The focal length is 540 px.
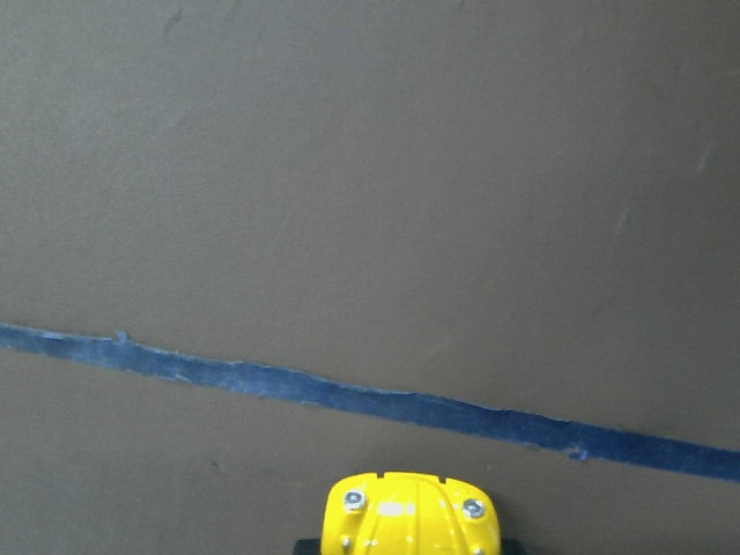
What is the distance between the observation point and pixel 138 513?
0.534 ft

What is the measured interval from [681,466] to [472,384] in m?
0.069

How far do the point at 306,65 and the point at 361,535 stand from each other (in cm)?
13.9

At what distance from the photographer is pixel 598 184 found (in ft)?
0.557

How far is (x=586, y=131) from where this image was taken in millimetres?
171

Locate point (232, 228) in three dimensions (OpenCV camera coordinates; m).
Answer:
(-0.043, -0.016, 0.168)

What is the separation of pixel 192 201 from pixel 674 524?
179mm

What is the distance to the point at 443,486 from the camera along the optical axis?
146 mm

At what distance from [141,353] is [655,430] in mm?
160

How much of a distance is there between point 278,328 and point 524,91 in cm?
10.8

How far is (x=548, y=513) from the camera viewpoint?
0.536ft

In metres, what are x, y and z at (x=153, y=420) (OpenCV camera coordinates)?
(-0.067, 0.043, 0.165)

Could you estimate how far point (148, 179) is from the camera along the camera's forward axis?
0.555 ft

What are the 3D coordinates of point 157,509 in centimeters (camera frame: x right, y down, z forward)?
(-6.5, 6.9, 16.3)

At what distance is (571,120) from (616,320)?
65 mm

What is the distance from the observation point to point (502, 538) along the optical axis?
0.163 m

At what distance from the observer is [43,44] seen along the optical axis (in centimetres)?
17.2

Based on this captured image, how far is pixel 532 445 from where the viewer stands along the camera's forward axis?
16.5cm
